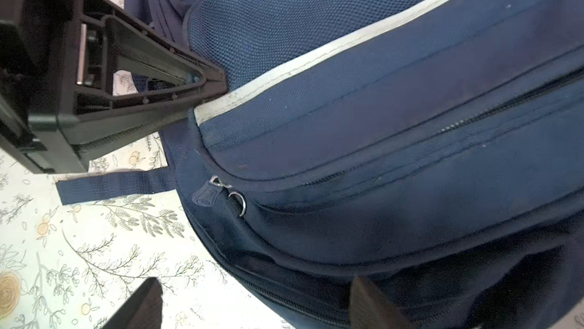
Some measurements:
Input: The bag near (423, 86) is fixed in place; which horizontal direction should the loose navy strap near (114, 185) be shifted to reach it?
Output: right
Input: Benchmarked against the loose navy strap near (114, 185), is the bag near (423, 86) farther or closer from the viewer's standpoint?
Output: closer
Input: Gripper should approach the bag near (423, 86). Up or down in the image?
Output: up
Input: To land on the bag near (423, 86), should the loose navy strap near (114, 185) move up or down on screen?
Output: up
